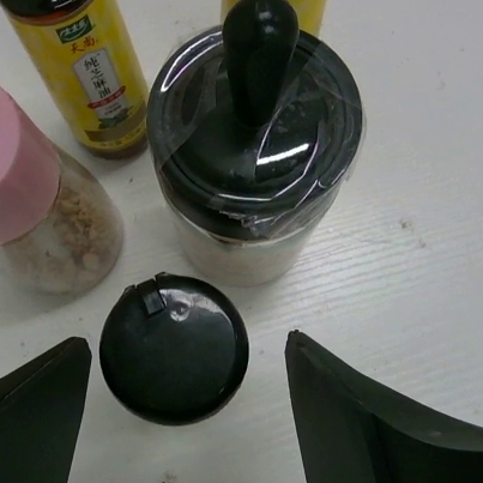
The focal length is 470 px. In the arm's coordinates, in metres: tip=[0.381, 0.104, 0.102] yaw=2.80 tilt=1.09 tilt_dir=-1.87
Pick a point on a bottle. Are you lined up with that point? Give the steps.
Bottle: pixel (73, 35)
Spot straight below the gripper: (186, 345)
Offset right in the image ≈ -0.036 m
Offset up in the image ≈ 0.105 m
Image right, in the arm's axes = (cos(yaw), sin(yaw)) = (cos(2.80), sin(2.80)) = (-0.942, 0.335)
Image up, in the arm's axes = (-sin(yaw), cos(yaw)) = (-0.335, -0.942)
Move = offset right × image right + offset up × image up = -0.036 × (-0.942, 0.335) + 0.105 × (-0.335, -0.942) = (-0.001, -0.111) m
Target = tip + move = (0.381, 0.104) + (-0.001, -0.111) = (0.380, -0.007) m
Length of the move = √((-0.001)² + (-0.111)²) = 0.111 m
Lined up (within 0.02 m)? 0.111 ≥ 0.02, so no
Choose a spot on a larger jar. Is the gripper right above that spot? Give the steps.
Larger jar: pixel (254, 115)
Spot straight below the gripper: (186, 345)
Offset right in the image ≈ 0.023 m
Offset up in the image ≈ 0.057 m
Image right, in the arm's axes = (cos(yaw), sin(yaw)) = (cos(2.80), sin(2.80)) = (-0.942, 0.335)
Image up, in the arm's axes = (-sin(yaw), cos(yaw)) = (-0.335, -0.942)
Move = offset right × image right + offset up × image up = 0.023 × (-0.942, 0.335) + 0.057 × (-0.335, -0.942) = (-0.041, -0.046) m
Target = tip + move = (0.381, 0.104) + (-0.041, -0.046) = (0.340, 0.058) m
Length of the move = √((-0.041)² + (-0.046)²) = 0.062 m
Lined up (within 0.02 m)? 0.062 ≥ 0.02, so no
